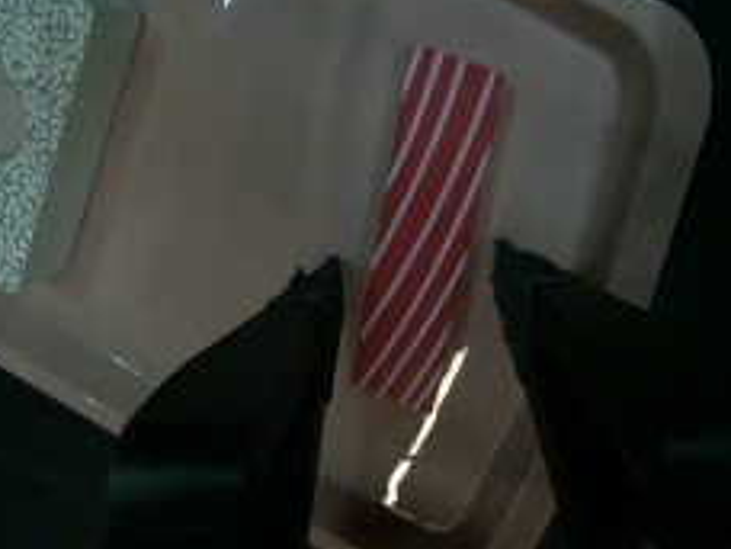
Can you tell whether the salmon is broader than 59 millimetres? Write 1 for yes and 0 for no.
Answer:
0
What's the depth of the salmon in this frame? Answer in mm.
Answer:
148 millimetres.
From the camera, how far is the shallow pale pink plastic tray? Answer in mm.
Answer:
142 millimetres.
